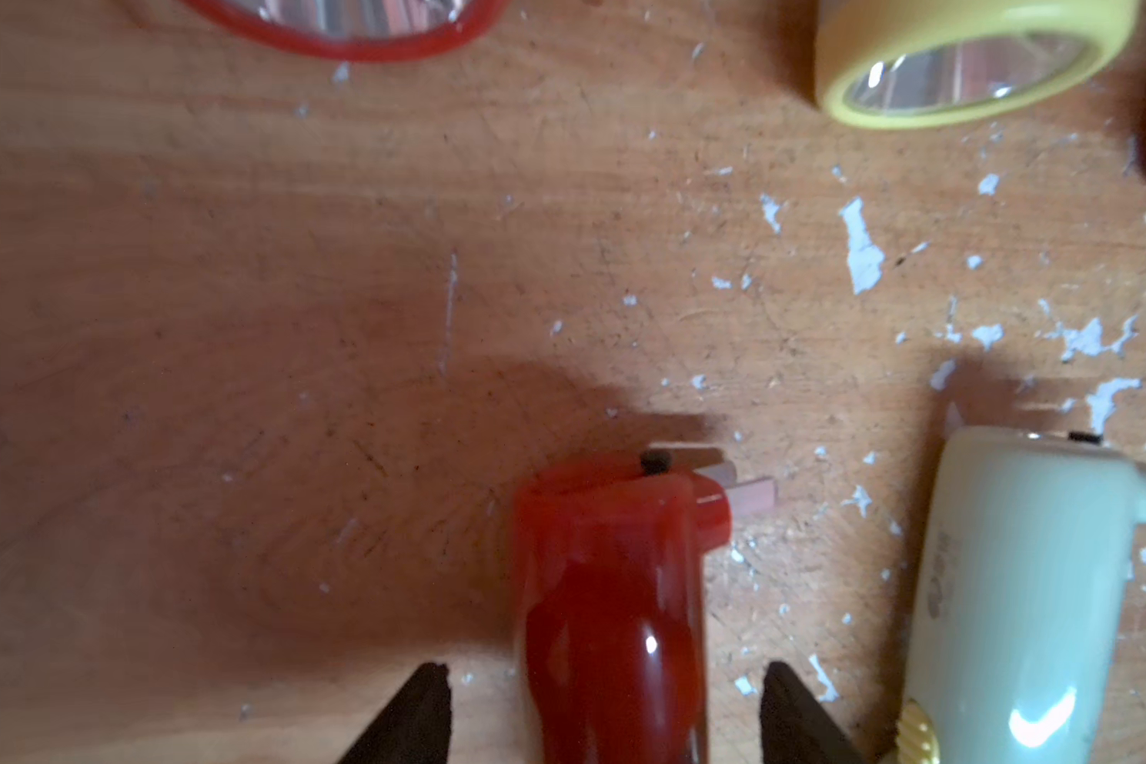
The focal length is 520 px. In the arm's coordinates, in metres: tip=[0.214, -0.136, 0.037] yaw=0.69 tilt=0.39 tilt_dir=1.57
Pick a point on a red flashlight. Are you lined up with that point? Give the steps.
Red flashlight: pixel (612, 667)
Going straight down, the gripper lands at: (601, 687)
Error right in the image ≈ -0.002 m
Error up in the image ≈ 0.013 m
Image right, in the arm's axes = (cos(yaw), sin(yaw)) = (cos(0.69), sin(0.69)) = (0.771, 0.637)
Image up, in the arm's axes = (-sin(yaw), cos(yaw)) = (-0.637, 0.771)
Move = error right * image right + error up * image up = -0.002 * (0.771, 0.637) + 0.013 * (-0.637, 0.771) = (-0.010, 0.009) m
Goal = tip + move = (0.214, -0.136) + (-0.010, 0.009) = (0.204, -0.127) m
Length of the move = sqrt((-0.010)^2 + 0.009^2) = 0.013 m
Lined up (within 0.02 m)? 0.013 < 0.02, so yes
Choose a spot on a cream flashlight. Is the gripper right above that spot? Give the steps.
Cream flashlight: pixel (1013, 627)
Going straight down, the gripper lands at: (601, 687)
Error right in the image ≈ 0.092 m
Error up in the image ≈ -0.001 m
Image right, in the arm's axes = (cos(yaw), sin(yaw)) = (cos(0.69), sin(0.69)) = (0.771, 0.637)
Image up, in the arm's axes = (-sin(yaw), cos(yaw)) = (-0.637, 0.771)
Move = error right * image right + error up * image up = 0.092 * (0.771, 0.637) + (-0.001) * (-0.637, 0.771) = (0.072, 0.058) m
Goal = tip + move = (0.214, -0.136) + (0.072, 0.058) = (0.286, -0.078) m
Length of the move = sqrt(0.072^2 + 0.058^2) = 0.092 m
Lined up (within 0.02 m)? 0.092 >= 0.02, so no
